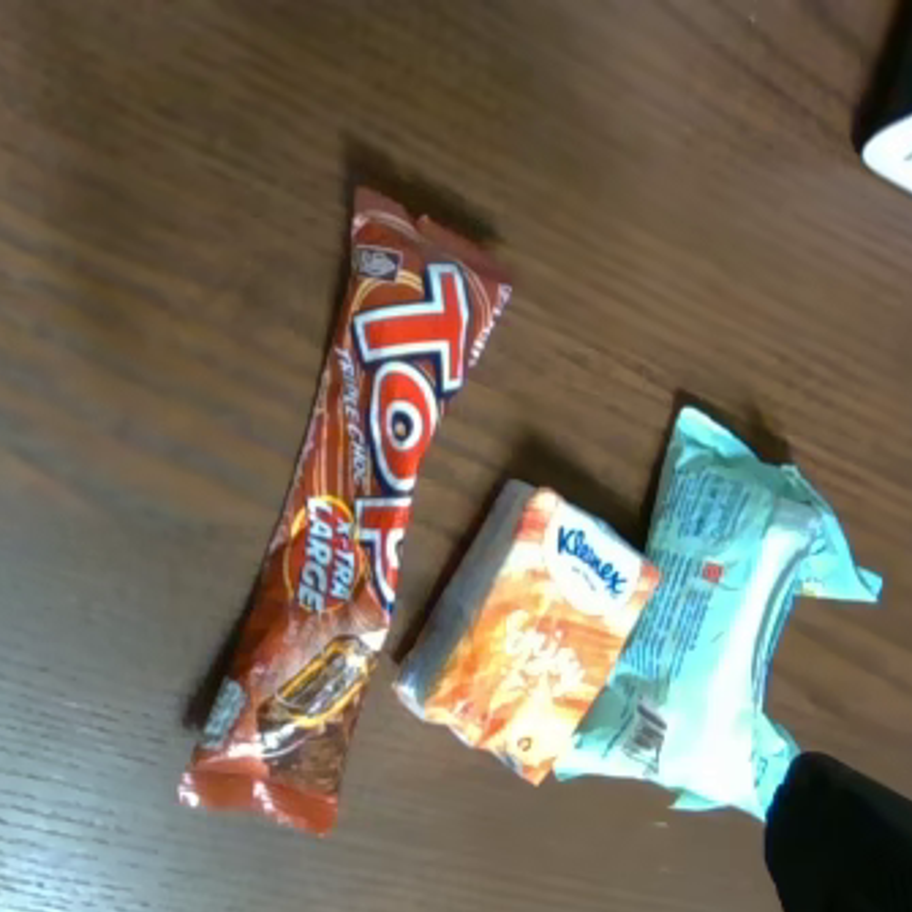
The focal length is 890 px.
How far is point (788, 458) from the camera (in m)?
0.31
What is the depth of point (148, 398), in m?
0.24
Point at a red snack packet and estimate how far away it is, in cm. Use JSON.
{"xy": [426, 298], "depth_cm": 22.6}
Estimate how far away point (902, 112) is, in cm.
27.8
